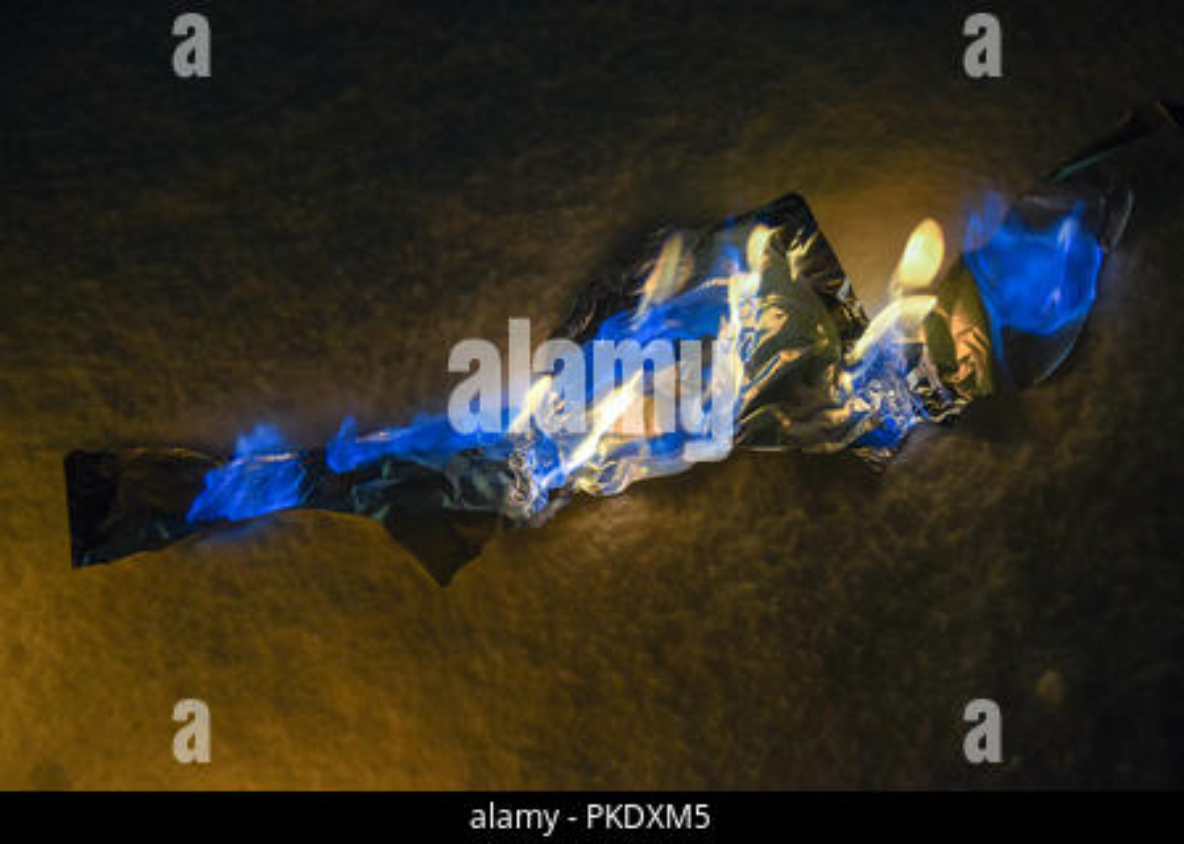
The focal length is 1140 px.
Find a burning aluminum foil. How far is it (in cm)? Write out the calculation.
Pixel: (747, 383)
Edge pixels: (75, 549), (1119, 233)
Apparent span = sqrt((1119 - 75)^2 + (549 - 233)^2) = 1091 px
Real span ≈ 38.0 cm
Depth = focal length * real span / apparent span = 1140 * 38.0 / 1091 = 39.7 cm
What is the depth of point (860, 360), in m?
0.39
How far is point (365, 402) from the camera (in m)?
0.42
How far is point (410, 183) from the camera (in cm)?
42.4
